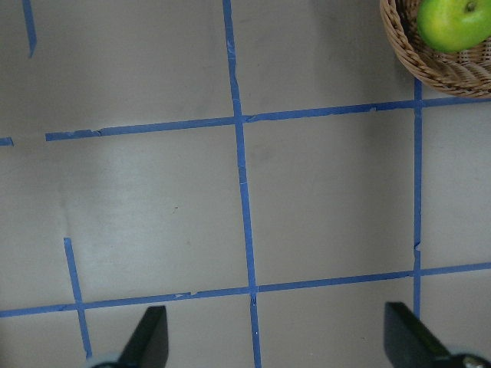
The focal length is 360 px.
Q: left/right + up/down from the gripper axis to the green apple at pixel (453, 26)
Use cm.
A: It's 20.4 centimetres right and 19.9 centimetres up in the gripper's frame.
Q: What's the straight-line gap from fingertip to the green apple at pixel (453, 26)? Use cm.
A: I estimate 37.1 centimetres.
